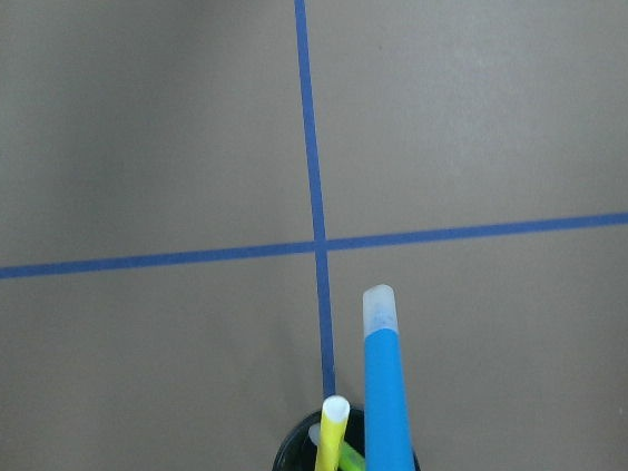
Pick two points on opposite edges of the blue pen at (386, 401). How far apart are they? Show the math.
True span ≈ 1.4 cm
Edges: (365, 403), (405, 400)
Span in the image = √((405 − 365)² + (403 − 400)²) = 40 px
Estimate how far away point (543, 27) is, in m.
0.492
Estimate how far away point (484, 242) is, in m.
0.438
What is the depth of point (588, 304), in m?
0.422
